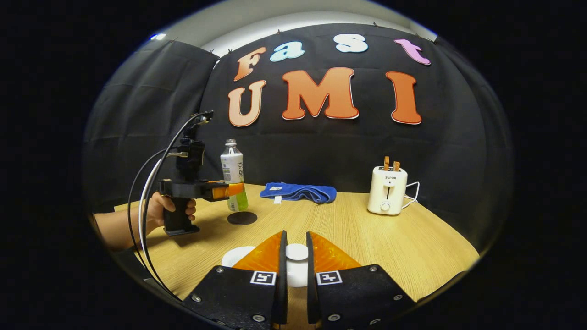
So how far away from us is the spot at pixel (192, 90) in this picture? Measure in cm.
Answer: 79.7 centimetres
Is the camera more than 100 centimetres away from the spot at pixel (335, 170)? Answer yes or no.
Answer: no
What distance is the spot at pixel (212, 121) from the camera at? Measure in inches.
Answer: 34.7 inches
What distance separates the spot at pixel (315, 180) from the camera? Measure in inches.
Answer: 28.2 inches
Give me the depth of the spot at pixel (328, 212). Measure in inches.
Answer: 19.0 inches
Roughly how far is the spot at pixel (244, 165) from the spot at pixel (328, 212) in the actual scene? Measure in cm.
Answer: 59.6 centimetres
